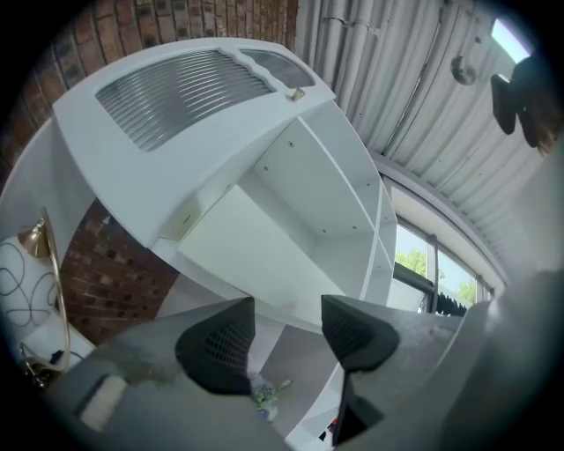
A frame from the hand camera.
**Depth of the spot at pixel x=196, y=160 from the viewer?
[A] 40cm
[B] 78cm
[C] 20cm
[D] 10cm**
D

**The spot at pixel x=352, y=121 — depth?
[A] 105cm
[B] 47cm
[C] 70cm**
A

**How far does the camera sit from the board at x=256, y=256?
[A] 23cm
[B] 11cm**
B

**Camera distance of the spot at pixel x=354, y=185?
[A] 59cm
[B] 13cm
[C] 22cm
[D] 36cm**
A

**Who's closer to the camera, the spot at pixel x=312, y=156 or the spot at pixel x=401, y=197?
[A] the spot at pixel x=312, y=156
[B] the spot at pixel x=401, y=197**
A

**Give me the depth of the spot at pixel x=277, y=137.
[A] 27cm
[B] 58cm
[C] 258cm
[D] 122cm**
A

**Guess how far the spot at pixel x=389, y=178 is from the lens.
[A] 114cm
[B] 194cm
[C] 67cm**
A

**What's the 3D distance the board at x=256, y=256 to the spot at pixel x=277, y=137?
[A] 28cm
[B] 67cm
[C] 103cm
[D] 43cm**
A

